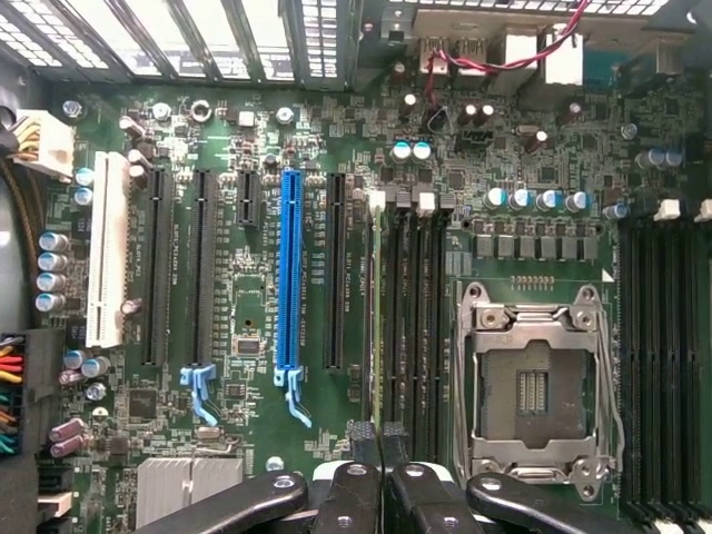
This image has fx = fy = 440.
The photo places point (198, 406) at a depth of 18.8 cm.
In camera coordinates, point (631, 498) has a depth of 20.6 cm.
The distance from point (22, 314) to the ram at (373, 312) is 15.9 cm.
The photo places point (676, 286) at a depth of 21.4 cm.
